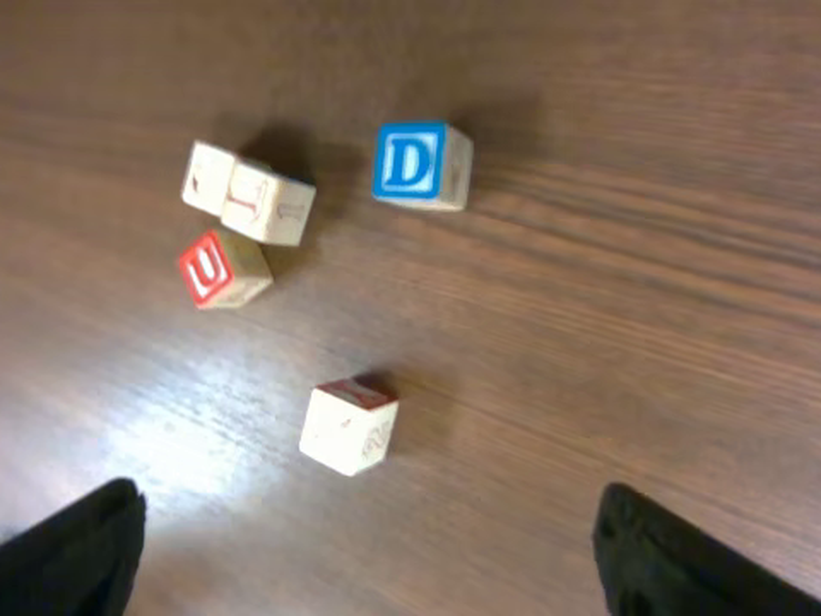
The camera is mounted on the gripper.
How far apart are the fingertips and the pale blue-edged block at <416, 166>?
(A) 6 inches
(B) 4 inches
A
